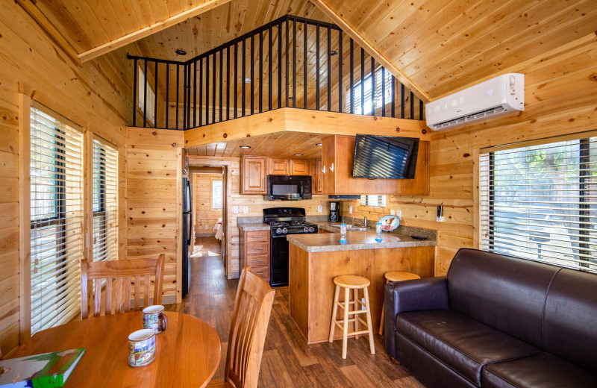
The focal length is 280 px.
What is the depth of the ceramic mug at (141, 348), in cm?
111.2
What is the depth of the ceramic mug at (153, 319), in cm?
138.8
